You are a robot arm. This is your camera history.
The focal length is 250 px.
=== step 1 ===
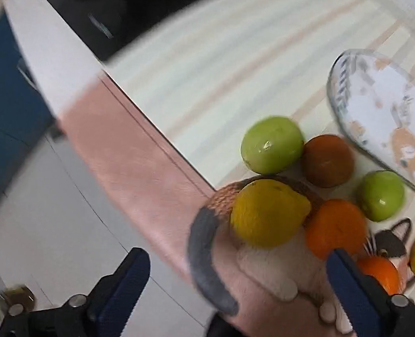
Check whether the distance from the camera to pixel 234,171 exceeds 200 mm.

yes

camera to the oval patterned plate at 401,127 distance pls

~254 mm

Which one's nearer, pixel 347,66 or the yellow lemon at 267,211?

the yellow lemon at 267,211

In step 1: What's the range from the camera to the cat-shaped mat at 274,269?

~236 mm

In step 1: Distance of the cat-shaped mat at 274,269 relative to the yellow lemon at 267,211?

~81 mm

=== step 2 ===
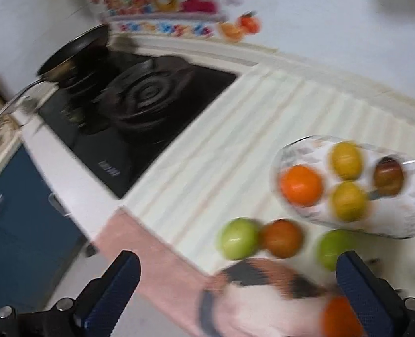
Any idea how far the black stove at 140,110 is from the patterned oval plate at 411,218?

~588 mm

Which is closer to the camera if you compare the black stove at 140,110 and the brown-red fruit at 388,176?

the brown-red fruit

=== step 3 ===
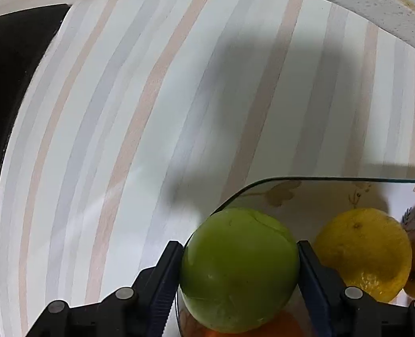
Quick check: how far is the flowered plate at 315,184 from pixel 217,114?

~83 mm

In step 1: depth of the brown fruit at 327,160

~211 mm

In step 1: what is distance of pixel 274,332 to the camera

~219 mm

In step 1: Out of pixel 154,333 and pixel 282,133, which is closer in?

pixel 282,133

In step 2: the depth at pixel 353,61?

~413 mm

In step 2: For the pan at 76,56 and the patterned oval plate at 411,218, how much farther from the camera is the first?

~342 mm

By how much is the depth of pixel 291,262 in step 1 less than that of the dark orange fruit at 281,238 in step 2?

60 mm

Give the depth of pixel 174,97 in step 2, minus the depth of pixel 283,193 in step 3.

419 mm

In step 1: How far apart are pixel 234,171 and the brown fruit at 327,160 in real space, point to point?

~98 mm

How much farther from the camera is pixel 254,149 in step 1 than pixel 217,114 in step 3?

51 mm

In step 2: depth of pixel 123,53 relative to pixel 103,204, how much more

~376 mm

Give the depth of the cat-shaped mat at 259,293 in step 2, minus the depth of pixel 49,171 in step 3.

126 mm

